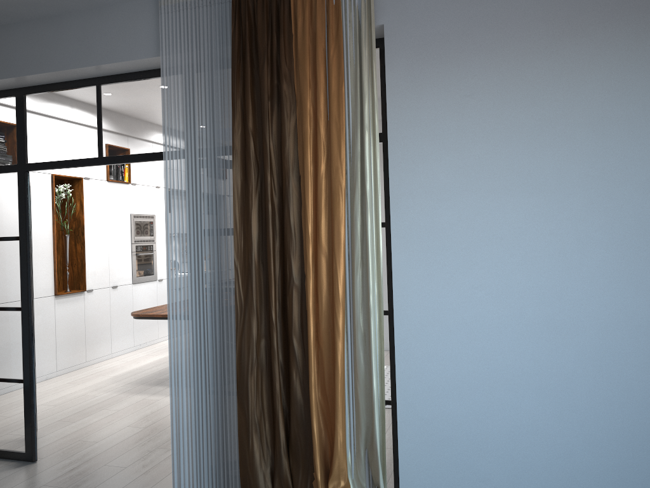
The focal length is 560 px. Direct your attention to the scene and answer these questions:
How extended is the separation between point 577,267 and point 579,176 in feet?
1.47

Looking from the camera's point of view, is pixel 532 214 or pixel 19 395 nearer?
pixel 532 214

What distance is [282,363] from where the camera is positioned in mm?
3151

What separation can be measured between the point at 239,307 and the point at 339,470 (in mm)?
1010

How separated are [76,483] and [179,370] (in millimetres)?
1133

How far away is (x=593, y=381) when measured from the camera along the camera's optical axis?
276 cm

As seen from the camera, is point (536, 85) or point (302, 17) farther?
point (302, 17)

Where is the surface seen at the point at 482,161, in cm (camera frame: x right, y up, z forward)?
(82, 35, 291)

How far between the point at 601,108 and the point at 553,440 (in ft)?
5.44

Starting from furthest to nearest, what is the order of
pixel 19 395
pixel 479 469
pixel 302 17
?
pixel 19 395 > pixel 302 17 > pixel 479 469

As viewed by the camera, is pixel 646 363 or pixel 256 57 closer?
pixel 646 363

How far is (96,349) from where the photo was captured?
730cm

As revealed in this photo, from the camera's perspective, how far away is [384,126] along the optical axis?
10.8 feet

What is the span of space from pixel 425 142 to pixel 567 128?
70 centimetres

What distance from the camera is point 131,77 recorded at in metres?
3.80

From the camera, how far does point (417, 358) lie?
3015 mm

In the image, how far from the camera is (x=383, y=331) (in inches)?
118

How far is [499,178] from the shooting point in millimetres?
2891

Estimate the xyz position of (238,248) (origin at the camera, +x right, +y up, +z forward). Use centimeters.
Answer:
(-48, -10, 312)

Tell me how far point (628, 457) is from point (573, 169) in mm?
1415

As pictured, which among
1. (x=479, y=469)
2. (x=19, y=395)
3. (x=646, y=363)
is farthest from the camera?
(x=19, y=395)

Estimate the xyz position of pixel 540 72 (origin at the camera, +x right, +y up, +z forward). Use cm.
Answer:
(108, 79, 283)

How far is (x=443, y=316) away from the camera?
297 cm
